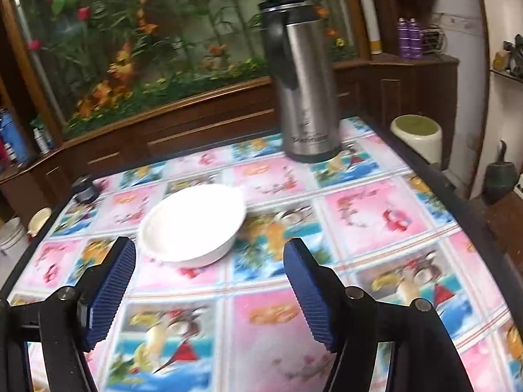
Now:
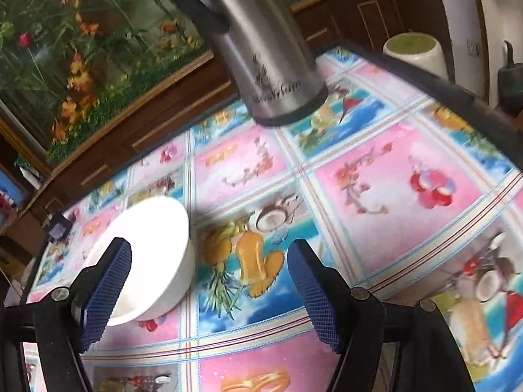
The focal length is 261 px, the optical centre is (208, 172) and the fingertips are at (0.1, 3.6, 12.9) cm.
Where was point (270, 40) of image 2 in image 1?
[317, 103]
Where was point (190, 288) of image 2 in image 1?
[229, 251]
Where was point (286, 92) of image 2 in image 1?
[316, 140]
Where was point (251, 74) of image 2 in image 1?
[296, 121]
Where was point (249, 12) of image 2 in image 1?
[311, 80]
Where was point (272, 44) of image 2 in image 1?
[317, 106]
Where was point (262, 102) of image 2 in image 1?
[297, 142]
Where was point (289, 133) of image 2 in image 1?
[310, 169]
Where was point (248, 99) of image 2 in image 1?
[287, 137]
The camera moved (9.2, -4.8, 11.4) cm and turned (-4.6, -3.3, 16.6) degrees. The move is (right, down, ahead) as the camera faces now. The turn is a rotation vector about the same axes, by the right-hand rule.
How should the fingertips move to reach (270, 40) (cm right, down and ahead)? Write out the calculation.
In image 1: (317, 103)
Lens distortion: too large to triangulate
Estimated depth ≈ 27.1 cm
Right of the camera ≈ 7.3 cm
Down from the camera ≈ -15.5 cm
From the fingertips = (right, down, depth) − fingertips = (7.3, -15.5, 27.1) − (0.1, 3.6, 12.9) = (7.2, -19.1, 14.2) cm
If I closed now, would that point be between the fingertips? no
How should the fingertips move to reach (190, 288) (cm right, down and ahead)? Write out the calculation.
In image 1: (229, 251)
Lens distortion: small
Without the rotation = (229, 251) rotated by (4.6, 3.3, -16.6) degrees = (262, 218)
Parallax in x = 262 − 190 = 72 px
Pixels from centre = 262 − 208 = 54 px
Depth = (focal length × move right − pixels from centre × move ahead) / parallax = (261 × 9.2 − 54 × 11.4) / 72 = (2401.2 − 615.6) / 72 = 1785.6 / 72 = 24.8 cm
Right of the camera ≈ -1.8 cm
Down from the camera ≈ 11.8 cm
From the fingertips = (right, down, depth) − fingertips = (-1.8, 11.8, 24.8) − (0.1, 3.6, 12.9) = (-1.9, 8.2, 11.9) cm
If I closed now, would that point be between the fingertips? no
